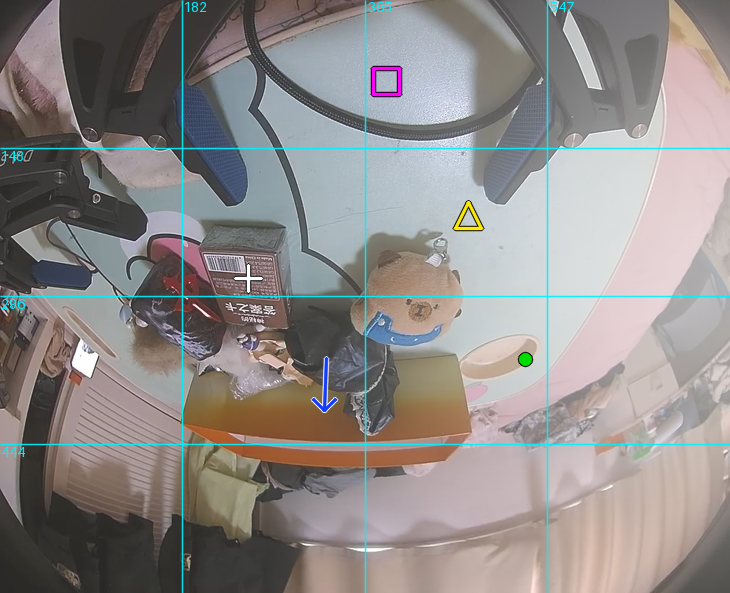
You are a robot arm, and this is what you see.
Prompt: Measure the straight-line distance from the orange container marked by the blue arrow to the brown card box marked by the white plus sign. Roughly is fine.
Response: Measured point to point, the orange container marked by the blue arrow and the brown card box marked by the white plus sign are 12 centimeters apart.

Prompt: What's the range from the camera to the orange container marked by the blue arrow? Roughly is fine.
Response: From the viewpoint of this photo, the orange container marked by the blue arrow is 19 centimeters away.

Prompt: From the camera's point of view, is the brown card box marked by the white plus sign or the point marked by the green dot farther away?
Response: Of the point marked by the green dot and the brown card box marked by the white plus sign, the more remote from the camera is the point marked by the green dot.

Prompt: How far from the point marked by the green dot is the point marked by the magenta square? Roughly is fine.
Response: The direct distance between the point marked by the magenta square and the point marked by the green dot works out to 26 centimeters.

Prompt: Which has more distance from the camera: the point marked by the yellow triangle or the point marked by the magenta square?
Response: Of the point marked by the magenta square and the point marked by the yellow triangle, the more remote from the camera is the point marked by the yellow triangle.

